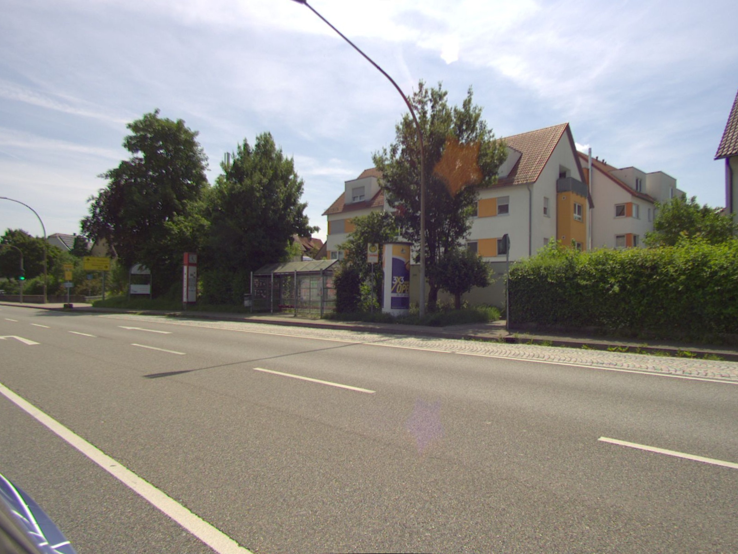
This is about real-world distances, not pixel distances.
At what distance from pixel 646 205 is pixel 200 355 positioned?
1798 inches

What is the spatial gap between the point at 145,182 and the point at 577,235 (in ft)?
107

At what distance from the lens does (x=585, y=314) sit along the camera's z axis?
12.7 m

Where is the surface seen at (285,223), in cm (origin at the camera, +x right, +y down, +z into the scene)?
(-487, -303, 2728)

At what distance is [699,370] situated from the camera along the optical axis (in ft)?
24.4

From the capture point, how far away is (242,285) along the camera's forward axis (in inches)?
1071

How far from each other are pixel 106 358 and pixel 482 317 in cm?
1229

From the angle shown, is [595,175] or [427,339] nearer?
[427,339]

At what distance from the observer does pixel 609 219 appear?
42.4m

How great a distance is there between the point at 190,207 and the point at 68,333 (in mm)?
16819

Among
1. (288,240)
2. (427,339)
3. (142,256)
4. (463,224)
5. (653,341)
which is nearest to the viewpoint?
(653,341)

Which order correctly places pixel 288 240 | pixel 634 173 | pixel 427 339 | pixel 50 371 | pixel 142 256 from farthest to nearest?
1. pixel 634 173
2. pixel 142 256
3. pixel 288 240
4. pixel 427 339
5. pixel 50 371

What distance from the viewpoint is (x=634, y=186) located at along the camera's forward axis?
4279cm

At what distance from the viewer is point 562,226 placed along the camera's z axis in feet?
107

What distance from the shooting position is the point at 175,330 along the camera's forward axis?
17.8 meters

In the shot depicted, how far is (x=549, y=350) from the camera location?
36.4 ft

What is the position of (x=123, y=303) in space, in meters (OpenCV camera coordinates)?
(-17.81, 1.86, 34.28)

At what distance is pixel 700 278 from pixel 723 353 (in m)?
2.01

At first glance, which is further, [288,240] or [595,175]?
[595,175]

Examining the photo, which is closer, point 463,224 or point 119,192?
point 463,224

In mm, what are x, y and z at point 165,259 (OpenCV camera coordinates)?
(-14004, -1180, 32433)

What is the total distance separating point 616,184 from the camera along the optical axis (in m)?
41.8

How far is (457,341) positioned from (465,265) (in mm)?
4731
